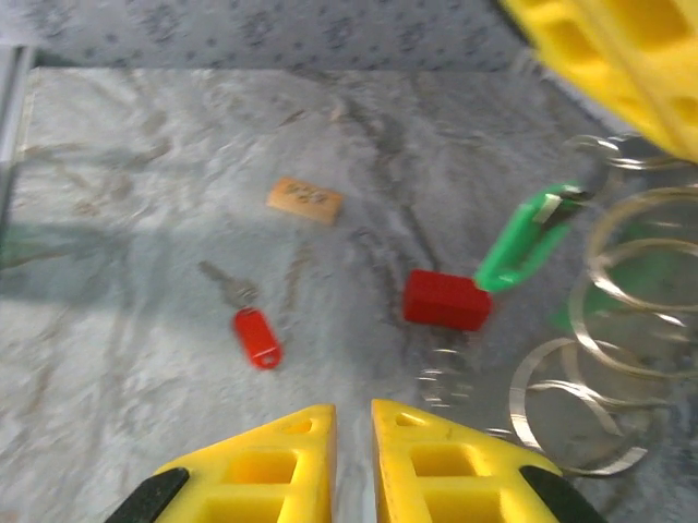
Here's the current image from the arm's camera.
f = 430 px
### To open up space between the gripper and the tan tag, which way should the gripper move sideways?
a. right
b. left
a.

### Is the red key outside the sphere of radius 20 inches centered on the gripper fingertips?
a. Yes
b. No
b.

### On the screen, which way vertically is the red key from the tan tag? Up or down?
a. up
b. down
b.

